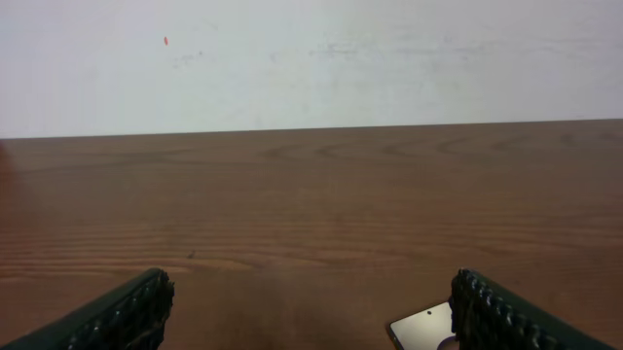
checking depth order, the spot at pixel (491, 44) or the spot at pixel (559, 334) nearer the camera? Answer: The spot at pixel (559, 334)
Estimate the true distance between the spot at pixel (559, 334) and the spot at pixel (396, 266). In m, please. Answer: 0.27 m
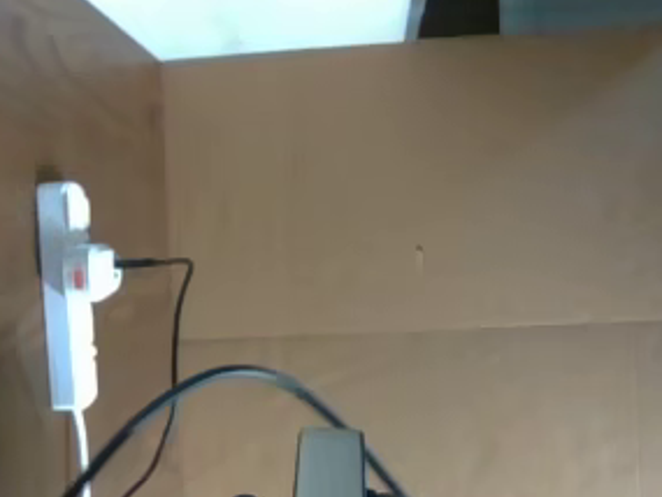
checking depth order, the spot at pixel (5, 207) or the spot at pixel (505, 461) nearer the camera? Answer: The spot at pixel (5, 207)
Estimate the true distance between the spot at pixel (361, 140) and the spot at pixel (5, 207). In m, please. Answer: 0.57 m
